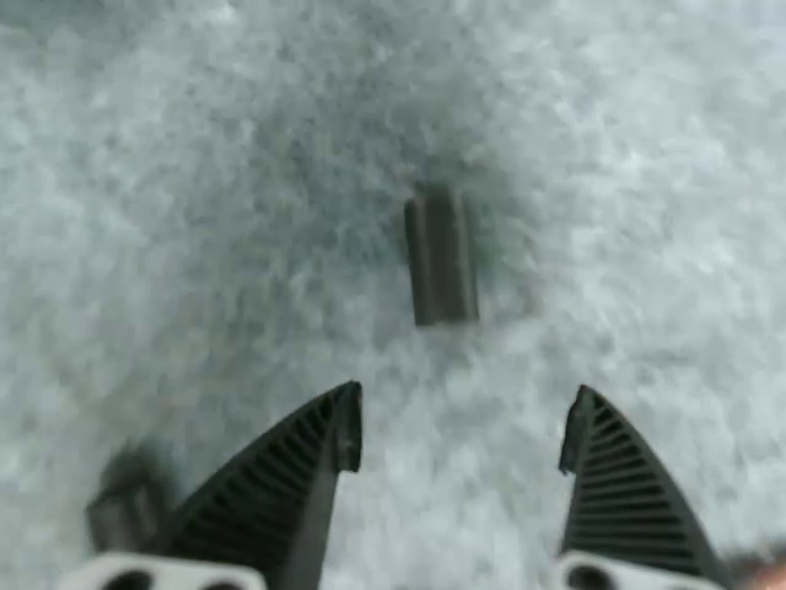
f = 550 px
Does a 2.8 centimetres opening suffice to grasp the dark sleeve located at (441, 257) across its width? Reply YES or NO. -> YES.
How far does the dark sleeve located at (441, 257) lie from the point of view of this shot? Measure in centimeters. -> 14.7
